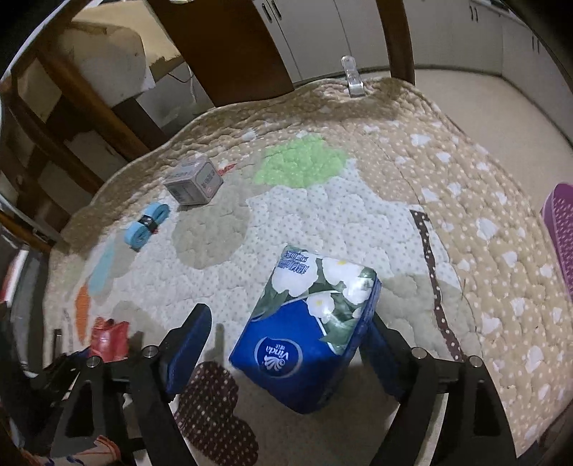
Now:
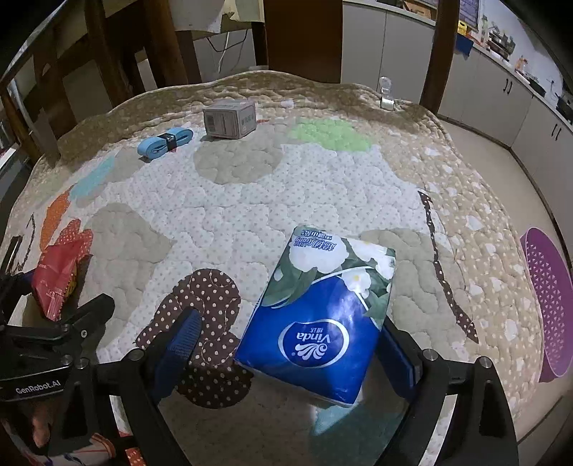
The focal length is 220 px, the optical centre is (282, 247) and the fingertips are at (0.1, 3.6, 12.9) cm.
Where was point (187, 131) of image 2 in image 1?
[162, 206]
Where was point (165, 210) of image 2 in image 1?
[163, 305]
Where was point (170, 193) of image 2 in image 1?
[162, 285]
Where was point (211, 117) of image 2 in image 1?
[175, 190]
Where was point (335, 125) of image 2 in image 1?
[303, 144]
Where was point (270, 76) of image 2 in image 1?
[220, 114]
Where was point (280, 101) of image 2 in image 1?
[241, 135]
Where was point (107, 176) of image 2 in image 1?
[113, 267]
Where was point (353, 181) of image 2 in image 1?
[328, 227]
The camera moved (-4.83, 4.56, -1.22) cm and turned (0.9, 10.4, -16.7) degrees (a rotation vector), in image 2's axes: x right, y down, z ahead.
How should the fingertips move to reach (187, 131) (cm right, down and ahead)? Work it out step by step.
In image 1: (162, 206)
Lens distortion: noticeable, but triangulation still works here
Without the rotation = (162, 206) rotated by (-0.9, -10.4, 16.7) degrees = (125, 162)
Shift in x = 125 − 187 = -62 px
Pixels from centre = 125 − 282 = -157 px
Depth = (focal length × move right − pixels from centre × move ahead) ÷ shift = (220 × (-4.83) − (-157) × (-1.22)) ÷ (-62) = (-1062.6 − 191.54) ÷ (-62) = -1254.14 ÷ (-62) = 20.2 cm
Right of the camera ≈ -10.4 cm
Down from the camera ≈ -12.8 cm
Offset = (right, down, depth) − fingertips = (-10.4, -12.8, 20.2) − (0.1, 3.6, 12.9) = (-10.5, -16.4, 7.3) cm
Between the fingers? no
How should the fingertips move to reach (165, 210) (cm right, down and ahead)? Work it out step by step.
In image 1: (163, 305)
Lens distortion: too large to triangulate
Estimated depth ≈ 15.3 cm
Right of the camera ≈ -9.1 cm
Down from the camera ≈ -2.9 cm
Offset = (right, down, depth) − fingertips = (-9.1, -2.9, 15.3) − (0.1, 3.6, 12.9) = (-9.2, -6.5, 2.4) cm
Between the fingers? no
